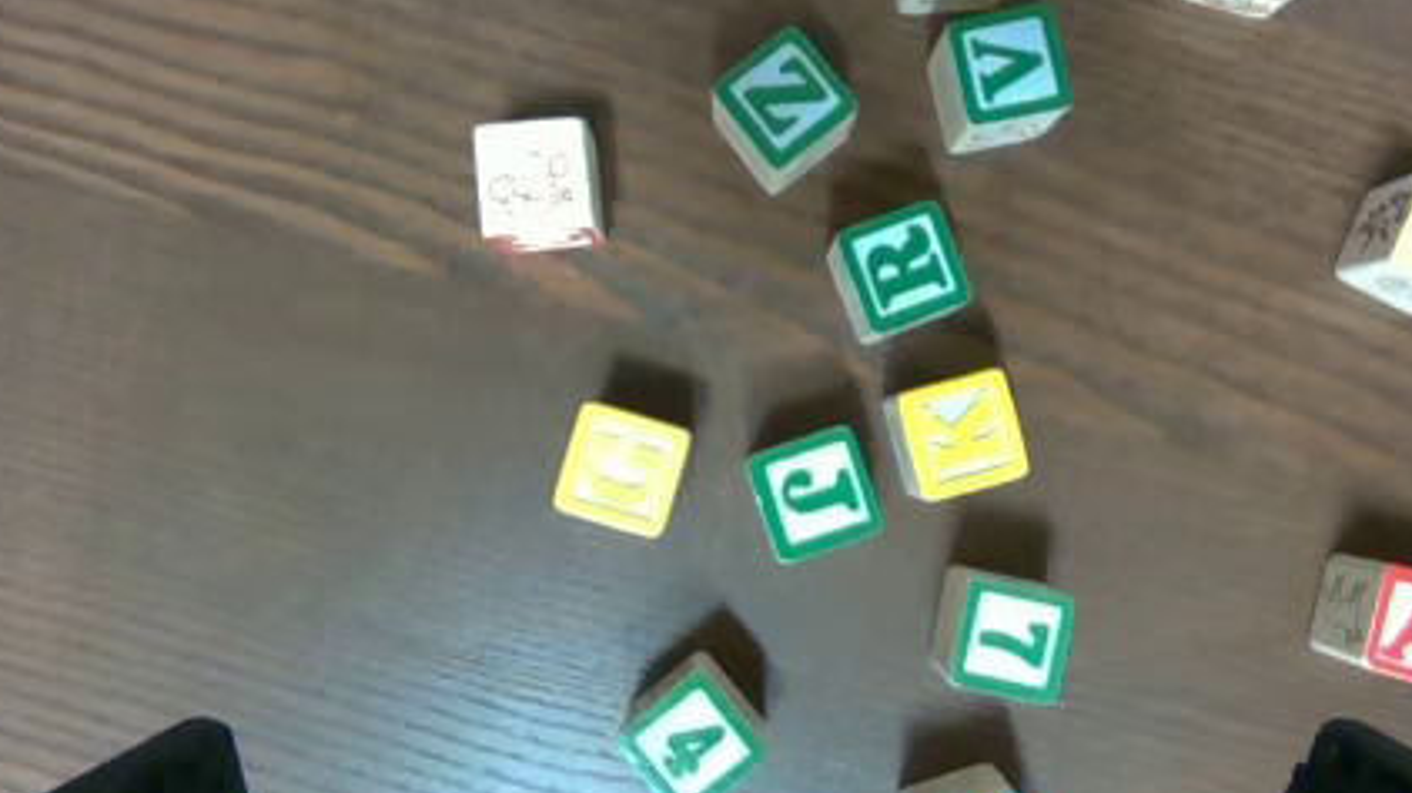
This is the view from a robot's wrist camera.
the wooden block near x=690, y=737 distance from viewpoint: 11.3 inches
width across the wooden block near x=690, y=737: 1.3 inches
